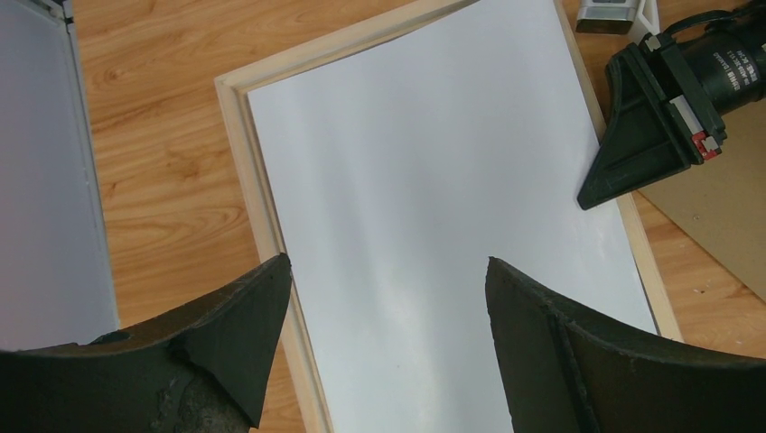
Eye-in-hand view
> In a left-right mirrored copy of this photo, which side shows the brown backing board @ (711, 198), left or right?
Left
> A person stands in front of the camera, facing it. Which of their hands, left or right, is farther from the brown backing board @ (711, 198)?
Right
